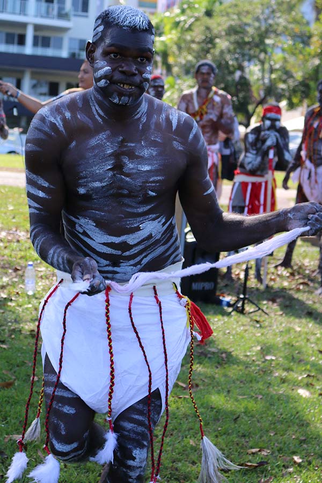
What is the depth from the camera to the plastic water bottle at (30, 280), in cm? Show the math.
Edge pixels: (30, 261), (30, 295)
True span parallel to the image plane ≈ 35.4 cm
Span in the image = 295 − 261 = 34 px
Focal length ≈ 670 px
Distance = focal length × true span ÷ span in the image = 670 × 35.4 ÷ 34 = 697.6 cm
